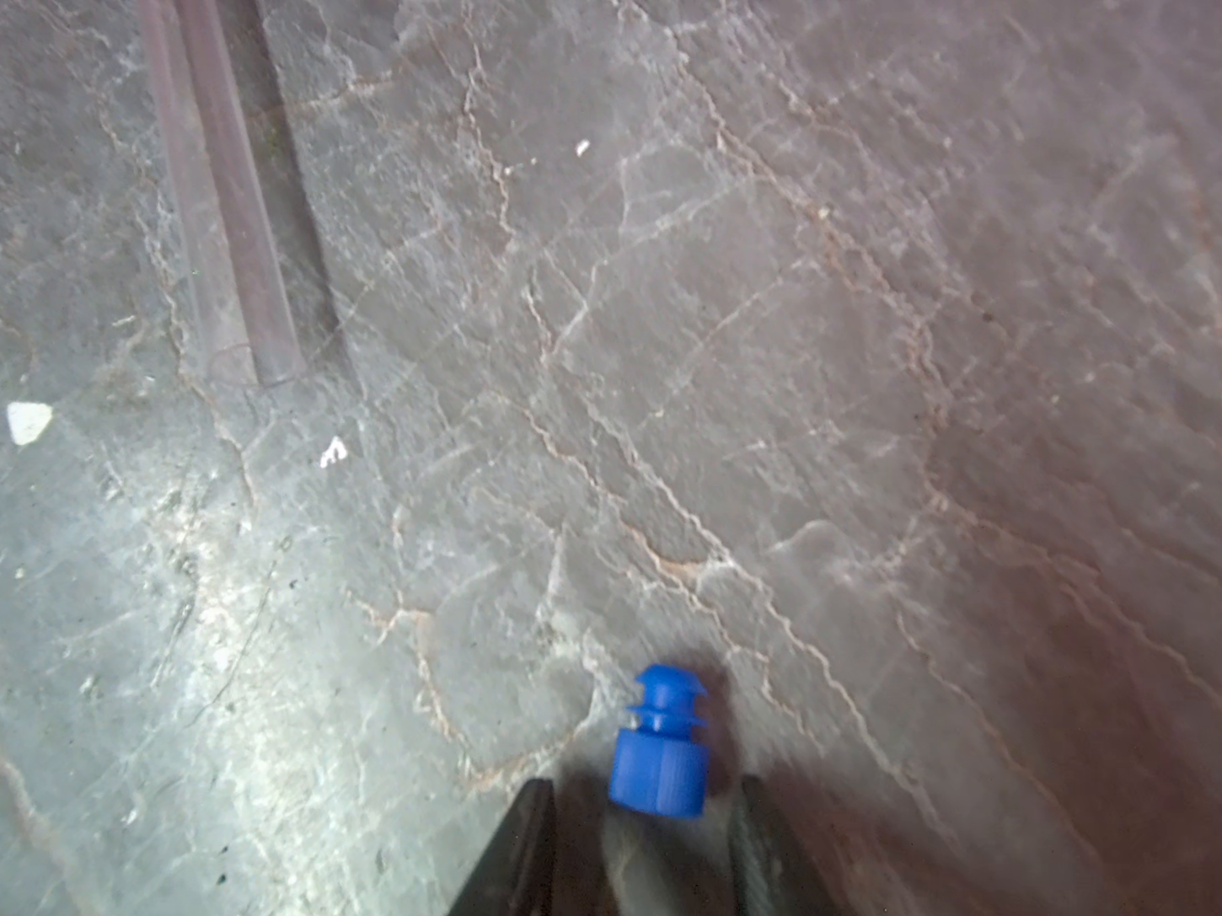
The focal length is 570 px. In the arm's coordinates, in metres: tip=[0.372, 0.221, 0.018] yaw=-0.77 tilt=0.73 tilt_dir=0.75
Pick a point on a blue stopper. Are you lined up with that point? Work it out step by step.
Blue stopper: pixel (658, 753)
Spot straight below the gripper: (638, 813)
Error right in the picture ~ 0.002 m
Error up in the picture ~ 0.012 m
Picture right, in the arm's axes = (cos(yaw), sin(yaw)) = (cos(-0.77), sin(-0.77)) = (0.718, -0.696)
Picture up, in the arm's axes = (-sin(yaw), cos(yaw)) = (0.696, 0.718)
Move = error right * picture right + error up * picture up = 0.002 * (0.718, -0.696) + 0.012 * (0.696, 0.718) = (0.010, 0.007) m
New position = tip + move = (0.372, 0.221) + (0.010, 0.007) = (0.382, 0.228) m
Distance to move = sqrt(0.010**2 + 0.007**2) = 0.012 m
Lined up (within 0.02 m)? 0.012 < 0.02, so yes
